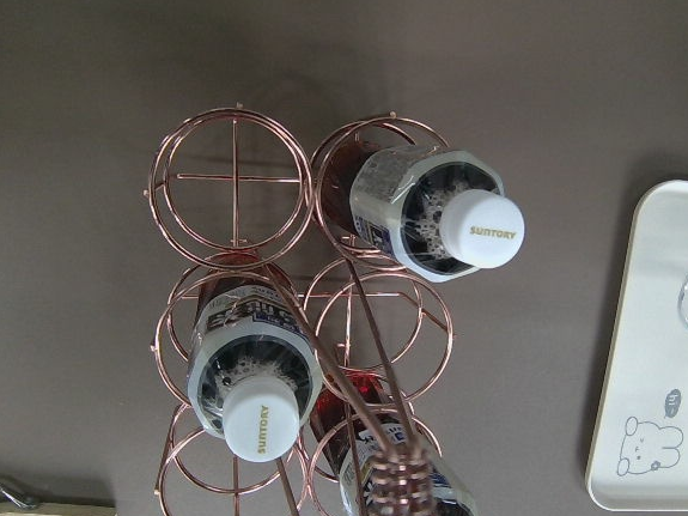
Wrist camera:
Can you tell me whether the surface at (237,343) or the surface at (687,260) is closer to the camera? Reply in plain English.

For the surface at (237,343) versus the surface at (687,260), closer to the camera is the surface at (237,343).

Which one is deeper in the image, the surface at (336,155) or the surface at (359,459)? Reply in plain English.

Of the pair the surface at (359,459) and the surface at (336,155), the one farther out is the surface at (336,155).

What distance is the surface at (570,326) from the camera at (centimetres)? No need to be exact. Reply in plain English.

The surface at (570,326) is at a depth of 49 centimetres.

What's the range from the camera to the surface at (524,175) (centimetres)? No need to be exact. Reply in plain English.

The estimated depth of the surface at (524,175) from the camera is 46 centimetres.

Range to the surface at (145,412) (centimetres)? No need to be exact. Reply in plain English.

The camera is separated from the surface at (145,412) by 45 centimetres.

